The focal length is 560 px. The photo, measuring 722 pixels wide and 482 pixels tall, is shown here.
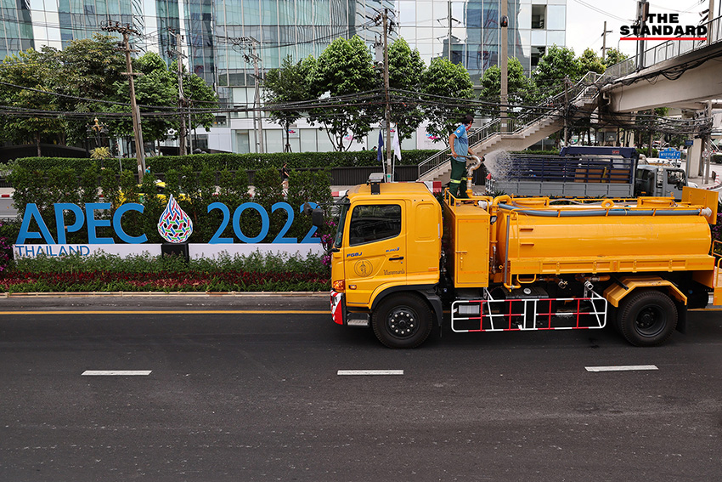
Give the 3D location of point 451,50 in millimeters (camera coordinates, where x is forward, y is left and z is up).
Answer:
(50250, -8113, 17064)

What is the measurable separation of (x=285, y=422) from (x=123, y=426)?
213 centimetres

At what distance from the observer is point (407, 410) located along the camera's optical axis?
768 cm

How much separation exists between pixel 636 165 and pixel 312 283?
1941 centimetres

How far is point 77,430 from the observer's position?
23.8 ft

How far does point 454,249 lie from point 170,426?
5.14m

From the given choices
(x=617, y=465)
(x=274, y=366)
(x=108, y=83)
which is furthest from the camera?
(x=108, y=83)

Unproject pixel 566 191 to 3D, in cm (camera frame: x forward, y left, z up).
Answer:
(2698, -988, 237)

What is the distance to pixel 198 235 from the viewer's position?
1562 centimetres

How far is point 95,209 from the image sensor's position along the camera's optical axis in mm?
15477

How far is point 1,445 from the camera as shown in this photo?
6.97m

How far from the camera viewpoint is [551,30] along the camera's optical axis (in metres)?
49.6

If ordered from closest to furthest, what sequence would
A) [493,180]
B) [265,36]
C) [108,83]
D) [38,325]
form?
[38,325] → [493,180] → [108,83] → [265,36]

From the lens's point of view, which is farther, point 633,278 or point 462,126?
point 462,126

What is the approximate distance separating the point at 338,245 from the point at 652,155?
54041mm

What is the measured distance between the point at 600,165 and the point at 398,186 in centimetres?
1931

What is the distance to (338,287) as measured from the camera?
958cm

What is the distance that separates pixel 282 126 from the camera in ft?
151

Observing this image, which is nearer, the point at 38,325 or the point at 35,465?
the point at 35,465

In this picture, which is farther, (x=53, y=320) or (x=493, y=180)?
(x=493, y=180)

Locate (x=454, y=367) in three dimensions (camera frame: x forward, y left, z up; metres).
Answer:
(9.06, -1.50, -2.05)

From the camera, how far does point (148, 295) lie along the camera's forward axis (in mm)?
13688

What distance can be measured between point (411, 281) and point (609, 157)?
22.1 m
